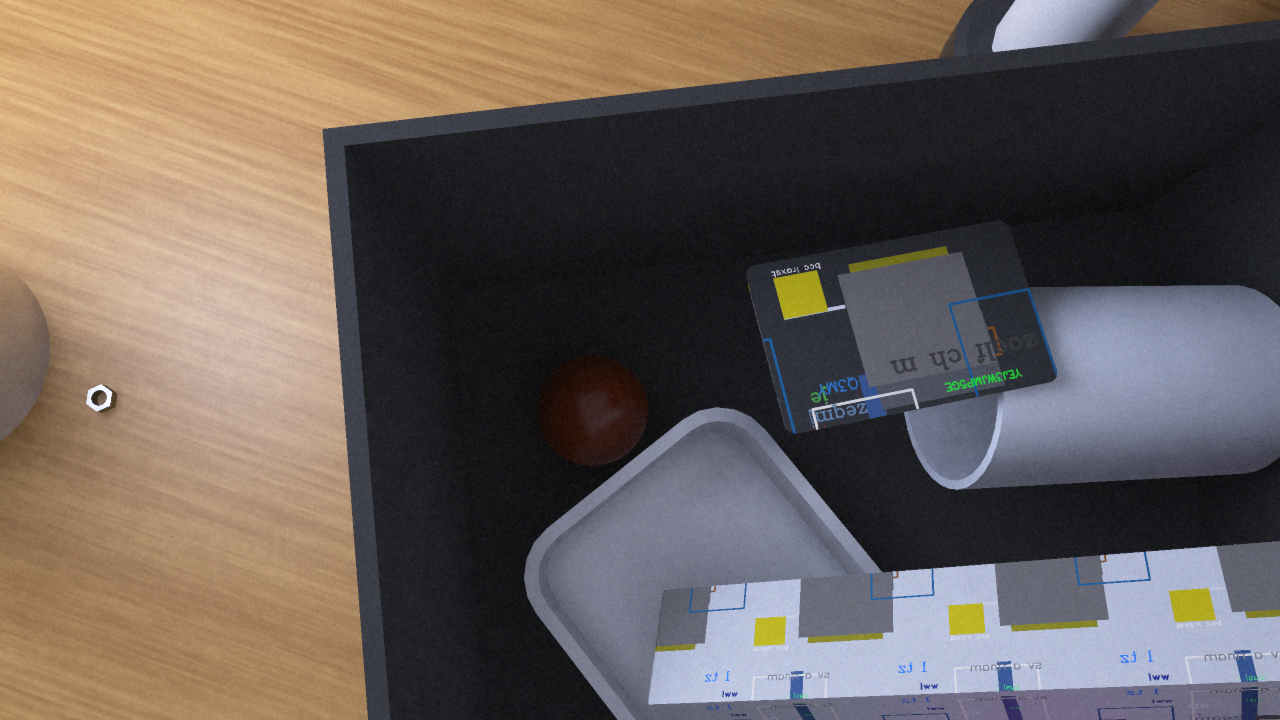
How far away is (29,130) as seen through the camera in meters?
0.46

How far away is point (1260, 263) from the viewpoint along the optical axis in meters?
0.38

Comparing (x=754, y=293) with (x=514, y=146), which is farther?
(x=754, y=293)

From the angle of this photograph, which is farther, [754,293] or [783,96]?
[754,293]

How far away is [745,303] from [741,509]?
8.4cm

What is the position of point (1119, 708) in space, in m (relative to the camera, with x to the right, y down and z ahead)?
(0.119, 0.087, 0.271)

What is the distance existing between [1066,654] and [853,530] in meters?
0.16

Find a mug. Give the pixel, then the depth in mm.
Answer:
(1123, 393), 339 mm

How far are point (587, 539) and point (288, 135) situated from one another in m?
0.21

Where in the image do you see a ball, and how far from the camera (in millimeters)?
(592, 410), 399 millimeters

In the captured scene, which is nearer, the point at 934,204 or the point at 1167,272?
the point at 934,204

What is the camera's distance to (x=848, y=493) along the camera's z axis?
0.44m

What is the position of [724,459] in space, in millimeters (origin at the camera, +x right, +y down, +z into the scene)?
(34, 40, 435)

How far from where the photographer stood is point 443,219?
355mm

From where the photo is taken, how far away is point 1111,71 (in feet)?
0.98

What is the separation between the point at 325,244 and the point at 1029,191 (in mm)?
282

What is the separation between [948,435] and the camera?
15.33 inches

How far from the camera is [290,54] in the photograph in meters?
0.47

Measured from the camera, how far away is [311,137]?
18.25 inches
